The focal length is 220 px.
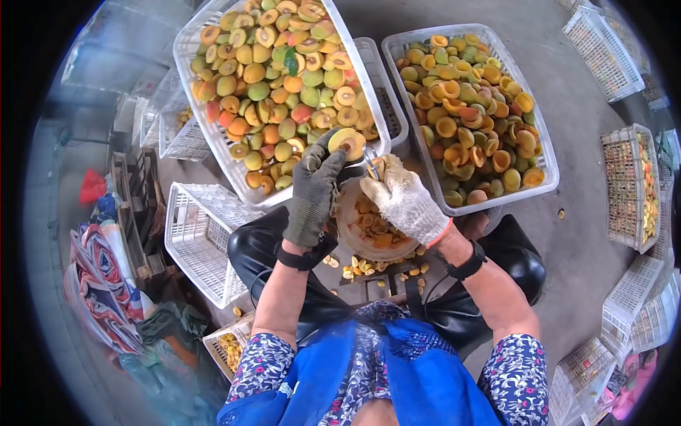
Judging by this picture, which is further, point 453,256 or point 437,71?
point 437,71

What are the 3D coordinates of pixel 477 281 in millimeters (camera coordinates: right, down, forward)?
(169, 86, 263)

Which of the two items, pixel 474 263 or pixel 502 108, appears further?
pixel 502 108

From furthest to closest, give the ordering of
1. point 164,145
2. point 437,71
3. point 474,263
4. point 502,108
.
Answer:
point 164,145, point 437,71, point 502,108, point 474,263

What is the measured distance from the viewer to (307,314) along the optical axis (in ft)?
1.52

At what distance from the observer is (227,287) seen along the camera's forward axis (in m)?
0.67

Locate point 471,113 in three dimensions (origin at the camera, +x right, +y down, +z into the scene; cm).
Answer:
(23.7, -21.9, 36.6)

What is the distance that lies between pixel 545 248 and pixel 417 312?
24.76 inches

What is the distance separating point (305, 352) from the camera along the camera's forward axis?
25.9 centimetres

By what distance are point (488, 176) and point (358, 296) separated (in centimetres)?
58.2

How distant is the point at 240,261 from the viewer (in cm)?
41.0

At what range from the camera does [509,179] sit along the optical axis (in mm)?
425

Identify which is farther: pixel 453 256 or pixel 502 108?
pixel 502 108

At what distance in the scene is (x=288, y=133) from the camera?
46.7 cm

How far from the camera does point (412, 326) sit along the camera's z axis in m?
0.34

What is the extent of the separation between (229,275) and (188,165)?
97.6 cm

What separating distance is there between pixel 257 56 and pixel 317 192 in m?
0.36

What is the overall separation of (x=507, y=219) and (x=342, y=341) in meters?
0.51

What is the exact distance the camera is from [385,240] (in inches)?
27.89

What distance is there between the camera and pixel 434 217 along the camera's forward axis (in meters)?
0.27

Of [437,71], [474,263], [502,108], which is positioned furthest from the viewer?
[437,71]

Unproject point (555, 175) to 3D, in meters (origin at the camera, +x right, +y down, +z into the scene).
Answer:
(0.503, -0.111, 0.370)

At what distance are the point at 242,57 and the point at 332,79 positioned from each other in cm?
21.3
